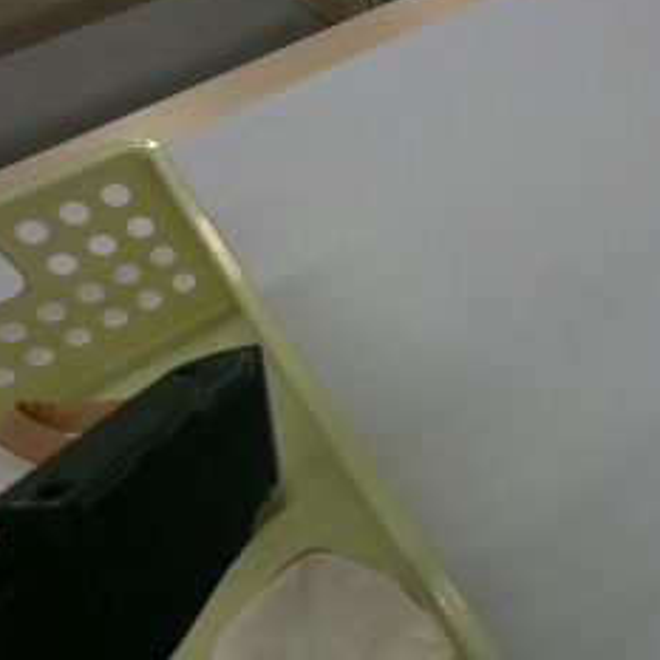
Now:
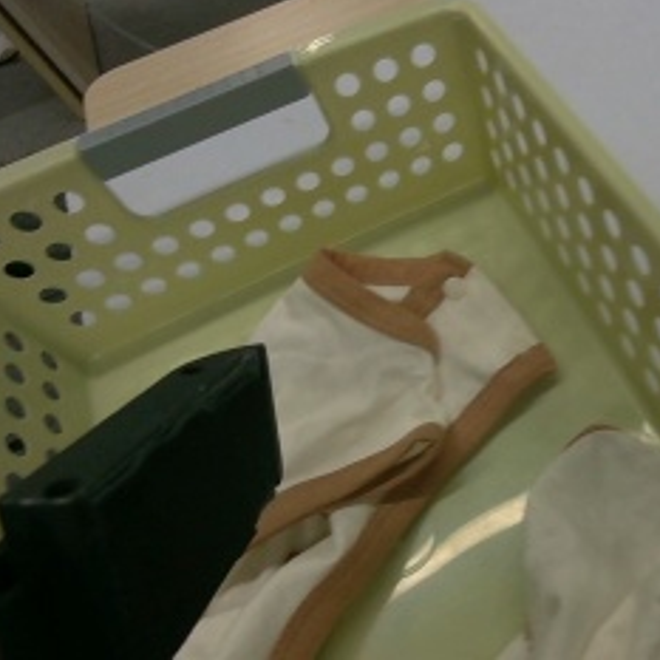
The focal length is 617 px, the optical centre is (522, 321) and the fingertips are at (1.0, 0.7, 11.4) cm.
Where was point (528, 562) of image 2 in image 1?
out of view
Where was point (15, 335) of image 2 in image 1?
out of view
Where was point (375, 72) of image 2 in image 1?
[62, 216]
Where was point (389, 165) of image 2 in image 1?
[109, 305]
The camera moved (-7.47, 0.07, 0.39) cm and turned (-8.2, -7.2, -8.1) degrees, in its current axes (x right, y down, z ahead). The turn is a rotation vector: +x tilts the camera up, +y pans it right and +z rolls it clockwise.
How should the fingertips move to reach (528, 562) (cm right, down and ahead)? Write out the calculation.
Same point in image 1: out of view, so can't triangulate
Estimated depth ~ 17.9 cm
Right of the camera = (x - centre x) * depth / focal length = (528 - 522) * 17.9 / 617 = 0.2 cm
Down from the camera = (y - centre y) * depth / focal length = (562 - 321) * 17.9 / 617 = 7.0 cm
Offset = (right, down, depth) - fingertips = (0.2, 7.0, 17.9) - (1.0, 0.7, 11.4) = (-0.8, 6.3, 6.5) cm
Between the fingers? no
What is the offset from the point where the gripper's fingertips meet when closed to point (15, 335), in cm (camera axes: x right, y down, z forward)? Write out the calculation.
Same point in image 1: out of view, so can't triangulate
Estimated depth ~ 22.5 cm
Right of the camera ~ -18.7 cm
Down from the camera ~ 0.5 cm
Offset = (right, down, depth) - fingertips = (-18.7, 0.5, 22.5) - (1.0, 0.7, 11.4) = (-19.7, -0.2, 11.1) cm
Between the fingers? no
